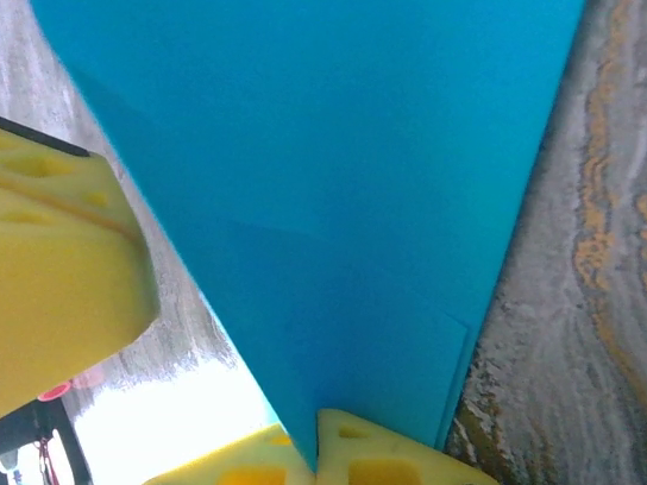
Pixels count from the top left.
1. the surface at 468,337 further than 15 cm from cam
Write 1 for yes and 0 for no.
0
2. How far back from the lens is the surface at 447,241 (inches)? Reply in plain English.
The z-distance from the camera to the surface at 447,241 is 2.6 in.
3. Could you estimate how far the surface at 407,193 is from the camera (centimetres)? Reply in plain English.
The depth of the surface at 407,193 is 6.7 cm.
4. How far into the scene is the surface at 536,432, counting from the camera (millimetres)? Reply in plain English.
The camera sees the surface at 536,432 at a depth of 62 mm.
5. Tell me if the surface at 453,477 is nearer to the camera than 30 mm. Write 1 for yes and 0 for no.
0
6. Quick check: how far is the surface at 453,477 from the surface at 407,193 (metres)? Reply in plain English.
Straight-line distance, the surface at 453,477 to the surface at 407,193: 0.041 m.
